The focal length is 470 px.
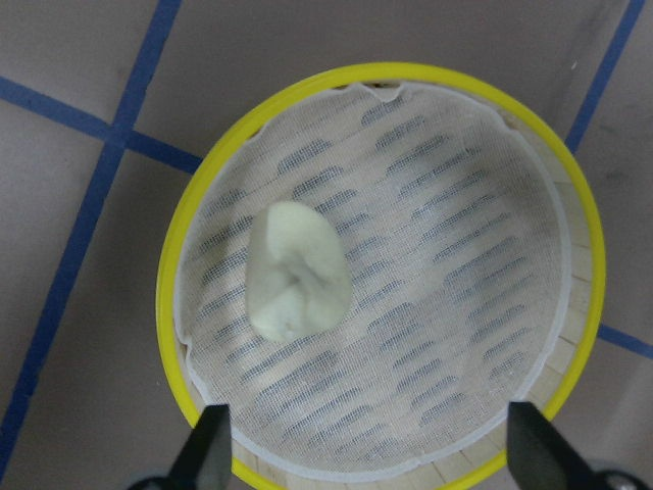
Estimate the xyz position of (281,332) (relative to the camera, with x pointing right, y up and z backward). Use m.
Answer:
(-0.026, -0.046, -0.247)

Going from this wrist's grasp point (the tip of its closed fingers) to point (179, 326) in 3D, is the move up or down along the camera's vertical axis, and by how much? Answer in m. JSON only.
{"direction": "up", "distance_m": 0.020}

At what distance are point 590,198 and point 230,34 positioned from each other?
202 mm

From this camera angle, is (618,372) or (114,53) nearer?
(114,53)

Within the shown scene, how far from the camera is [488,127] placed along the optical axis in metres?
0.245

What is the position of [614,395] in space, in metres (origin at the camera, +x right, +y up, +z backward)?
(0.203, -0.108, -0.336)

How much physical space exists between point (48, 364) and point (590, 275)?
0.292 meters

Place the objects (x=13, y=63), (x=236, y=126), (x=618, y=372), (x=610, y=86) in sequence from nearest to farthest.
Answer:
(x=236, y=126), (x=13, y=63), (x=610, y=86), (x=618, y=372)

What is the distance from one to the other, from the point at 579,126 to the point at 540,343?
0.137 metres

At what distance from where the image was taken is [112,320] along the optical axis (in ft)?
0.839

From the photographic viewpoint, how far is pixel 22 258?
24.2cm

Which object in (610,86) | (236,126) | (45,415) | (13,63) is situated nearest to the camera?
(236,126)

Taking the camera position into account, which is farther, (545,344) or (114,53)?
(545,344)

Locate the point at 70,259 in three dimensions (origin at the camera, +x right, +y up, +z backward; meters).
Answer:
(-0.136, -0.008, -0.246)

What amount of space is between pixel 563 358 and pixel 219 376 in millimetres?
187

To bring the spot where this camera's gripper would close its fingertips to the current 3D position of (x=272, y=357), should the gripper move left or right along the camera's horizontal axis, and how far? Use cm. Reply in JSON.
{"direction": "left", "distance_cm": 4.3}

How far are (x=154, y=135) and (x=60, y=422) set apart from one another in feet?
0.544

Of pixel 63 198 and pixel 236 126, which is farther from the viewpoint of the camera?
pixel 63 198

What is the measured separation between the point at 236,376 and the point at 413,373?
0.102 meters

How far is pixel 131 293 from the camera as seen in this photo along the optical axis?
10.05 inches

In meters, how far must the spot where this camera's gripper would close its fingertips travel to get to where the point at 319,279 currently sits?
0.098

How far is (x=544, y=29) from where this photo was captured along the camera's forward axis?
27.8 cm

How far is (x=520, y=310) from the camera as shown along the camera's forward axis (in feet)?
0.915

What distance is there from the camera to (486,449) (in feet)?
0.866

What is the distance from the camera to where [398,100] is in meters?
0.233

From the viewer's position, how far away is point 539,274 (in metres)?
0.274

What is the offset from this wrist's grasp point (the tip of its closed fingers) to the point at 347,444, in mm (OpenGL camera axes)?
(-2, -57, -111)
